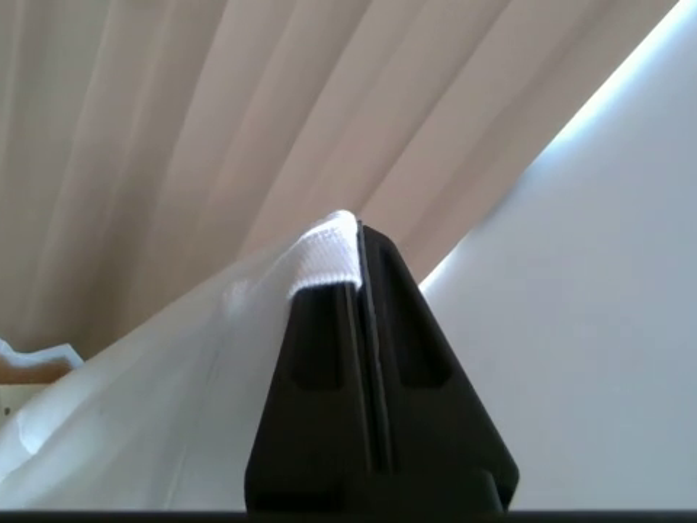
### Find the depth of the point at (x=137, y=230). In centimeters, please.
Somewhere near 93.3 cm.

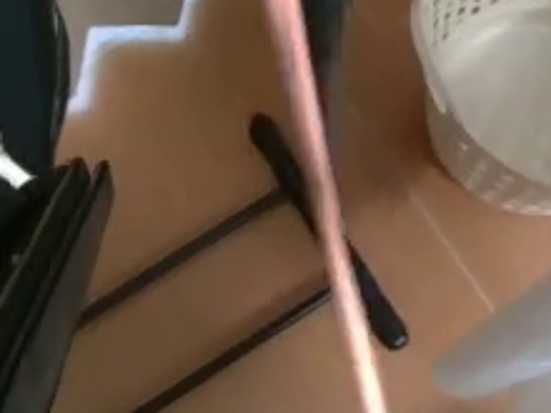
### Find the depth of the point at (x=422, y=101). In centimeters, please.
Somewhere near 126.3 cm.

